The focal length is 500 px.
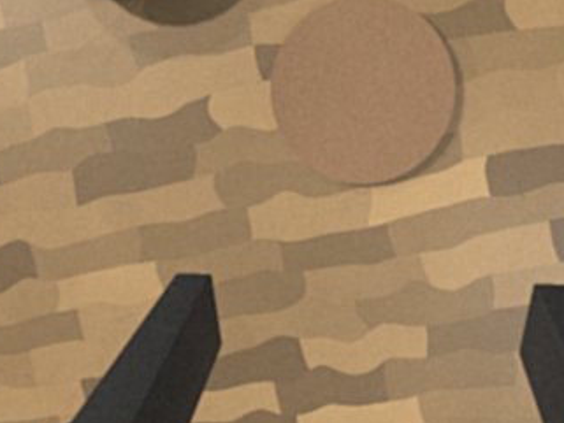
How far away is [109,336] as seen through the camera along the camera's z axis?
1.034ft

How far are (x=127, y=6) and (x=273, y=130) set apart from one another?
104 millimetres

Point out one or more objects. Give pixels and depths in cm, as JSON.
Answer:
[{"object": "coaster", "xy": [362, 90], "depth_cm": 25.6}]

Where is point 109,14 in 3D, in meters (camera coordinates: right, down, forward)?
(-0.090, -0.108, 0.292)

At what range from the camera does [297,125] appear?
0.877ft

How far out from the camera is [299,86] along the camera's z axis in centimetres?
26.5

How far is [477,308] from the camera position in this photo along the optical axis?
0.26m

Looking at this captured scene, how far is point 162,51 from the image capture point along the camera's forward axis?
287 mm

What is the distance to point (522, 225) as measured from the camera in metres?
0.24

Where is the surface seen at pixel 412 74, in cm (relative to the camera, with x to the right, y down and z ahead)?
(6.8, -7.1, 24.8)

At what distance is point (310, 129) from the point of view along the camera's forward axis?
10.46 inches

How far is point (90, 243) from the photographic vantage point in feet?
1.02
